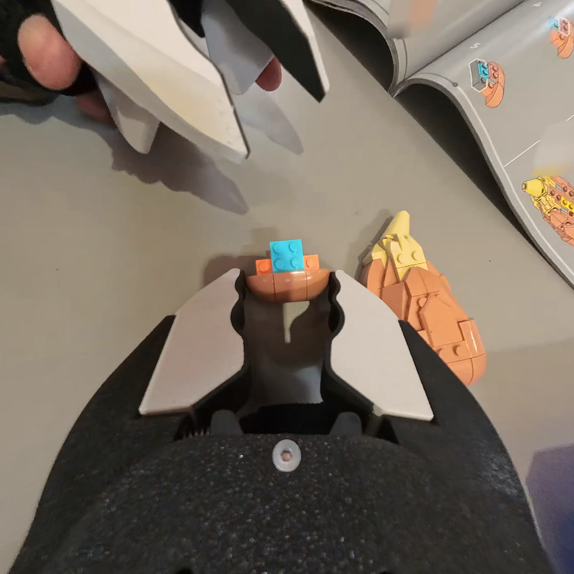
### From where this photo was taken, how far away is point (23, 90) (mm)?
about 152mm

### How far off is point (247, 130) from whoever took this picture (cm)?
about 16.5cm

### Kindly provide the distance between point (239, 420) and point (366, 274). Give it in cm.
about 10.8cm

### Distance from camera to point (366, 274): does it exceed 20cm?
no

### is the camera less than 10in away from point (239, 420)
yes

